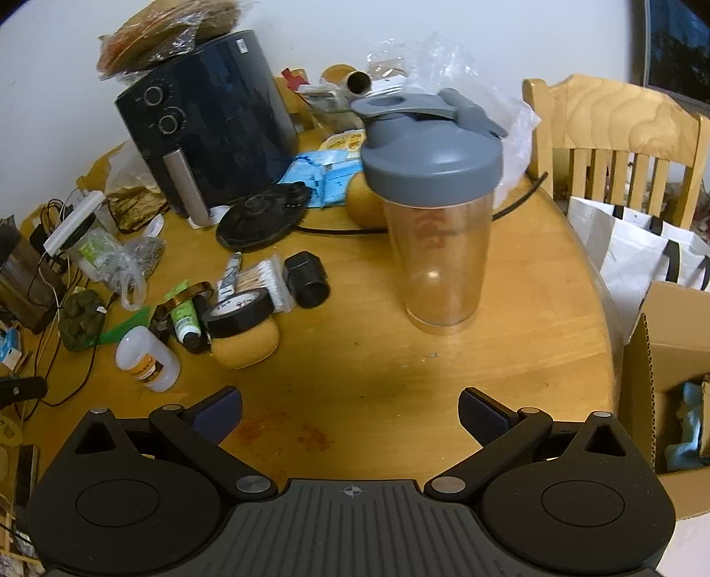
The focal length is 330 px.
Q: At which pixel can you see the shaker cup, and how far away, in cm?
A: 437,208, 18.1 cm
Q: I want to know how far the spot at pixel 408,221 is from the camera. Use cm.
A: Approx. 20.4 cm.
